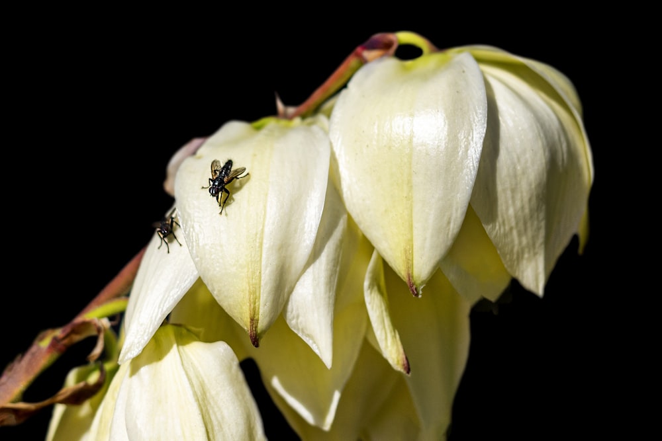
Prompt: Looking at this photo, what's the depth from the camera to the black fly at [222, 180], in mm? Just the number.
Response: 196

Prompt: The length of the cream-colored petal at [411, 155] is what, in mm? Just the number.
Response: 39

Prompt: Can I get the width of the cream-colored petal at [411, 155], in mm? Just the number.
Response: 24

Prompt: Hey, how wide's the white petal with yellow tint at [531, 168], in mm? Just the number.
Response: 20

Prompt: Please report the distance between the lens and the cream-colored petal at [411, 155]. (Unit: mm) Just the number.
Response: 196

